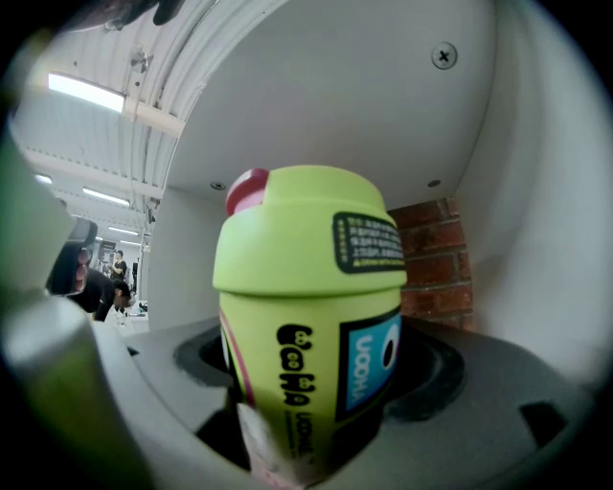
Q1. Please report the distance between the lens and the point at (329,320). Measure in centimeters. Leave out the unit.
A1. 5.2

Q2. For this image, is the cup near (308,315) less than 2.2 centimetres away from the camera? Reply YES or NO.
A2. NO

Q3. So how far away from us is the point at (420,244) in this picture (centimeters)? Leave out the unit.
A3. 23.1

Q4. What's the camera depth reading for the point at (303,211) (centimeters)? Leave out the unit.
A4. 5.9

